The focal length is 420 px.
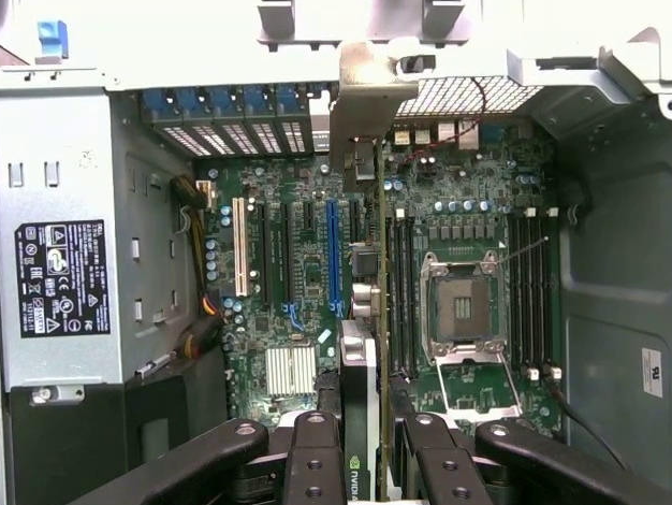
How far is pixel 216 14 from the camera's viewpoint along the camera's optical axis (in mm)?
400

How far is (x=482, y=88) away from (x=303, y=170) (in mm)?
167

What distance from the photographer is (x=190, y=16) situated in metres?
0.400

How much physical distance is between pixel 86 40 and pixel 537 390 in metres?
0.530

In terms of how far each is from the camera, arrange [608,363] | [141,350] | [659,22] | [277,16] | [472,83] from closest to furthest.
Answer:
[141,350] < [472,83] < [608,363] < [277,16] < [659,22]

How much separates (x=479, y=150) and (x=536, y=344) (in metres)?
0.183

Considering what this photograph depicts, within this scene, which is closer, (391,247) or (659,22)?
(391,247)

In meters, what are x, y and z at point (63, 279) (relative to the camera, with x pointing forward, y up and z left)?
(0.235, -0.015, 0.153)

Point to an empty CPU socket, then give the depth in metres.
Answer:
[462, 308], 0.381 metres

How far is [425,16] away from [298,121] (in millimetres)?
191

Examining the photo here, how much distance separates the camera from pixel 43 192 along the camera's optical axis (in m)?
0.235

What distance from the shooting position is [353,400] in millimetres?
133

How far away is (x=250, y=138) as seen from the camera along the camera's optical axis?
0.320m

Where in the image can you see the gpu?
(380,267)

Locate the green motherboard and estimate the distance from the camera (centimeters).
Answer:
[307, 267], 38.1 centimeters

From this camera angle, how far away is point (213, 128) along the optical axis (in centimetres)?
29.2

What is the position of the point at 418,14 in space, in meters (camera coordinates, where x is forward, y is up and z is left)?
(0.402, 0.226, -0.078)

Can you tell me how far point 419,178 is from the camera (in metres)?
0.382

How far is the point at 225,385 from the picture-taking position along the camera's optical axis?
1.239 ft

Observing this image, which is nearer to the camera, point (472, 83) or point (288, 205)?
point (472, 83)
